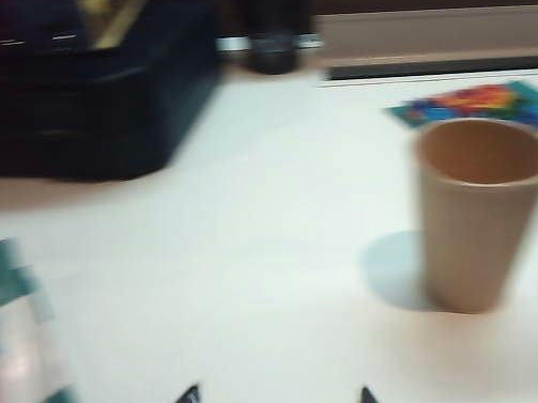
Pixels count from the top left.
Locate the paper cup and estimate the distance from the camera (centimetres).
x=479, y=211, 23.0 cm
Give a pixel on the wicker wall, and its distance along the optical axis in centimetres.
This photo doesn't show any wicker wall.
